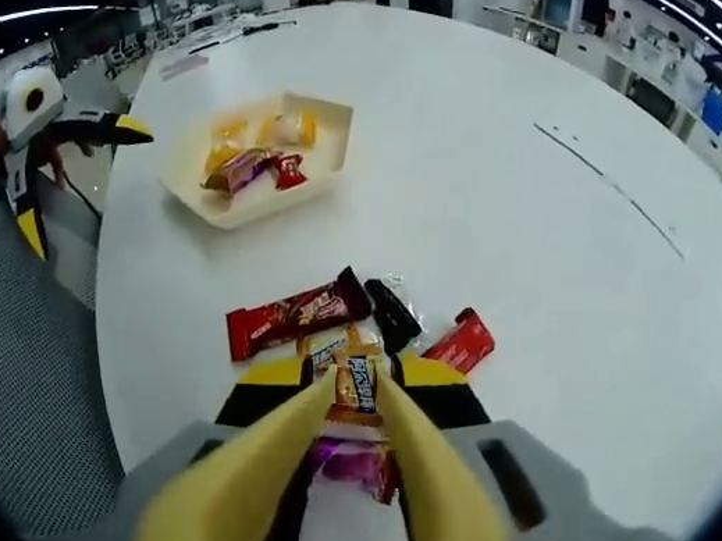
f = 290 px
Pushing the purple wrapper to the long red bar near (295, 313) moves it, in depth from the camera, farther
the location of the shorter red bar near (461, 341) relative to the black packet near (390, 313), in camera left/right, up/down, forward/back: 4.2 centimeters to the right, 1.4 centimeters down and 2.0 centimeters back
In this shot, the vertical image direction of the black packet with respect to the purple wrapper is up.
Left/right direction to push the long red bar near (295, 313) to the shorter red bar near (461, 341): right.
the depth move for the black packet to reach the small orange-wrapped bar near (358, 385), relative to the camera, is closer
